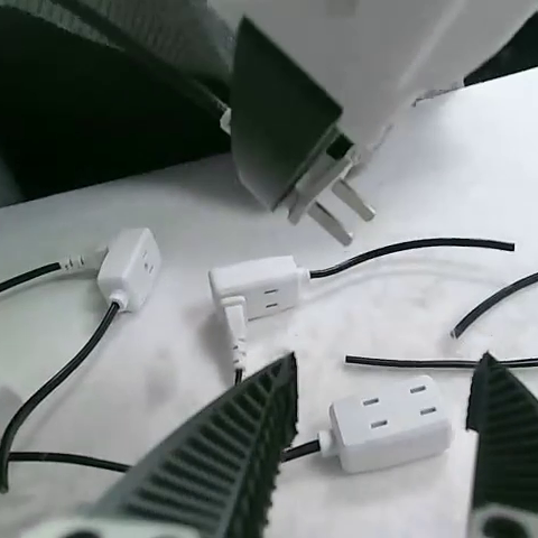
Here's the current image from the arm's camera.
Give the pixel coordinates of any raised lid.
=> Not found
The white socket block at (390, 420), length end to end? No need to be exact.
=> ~52 millimetres
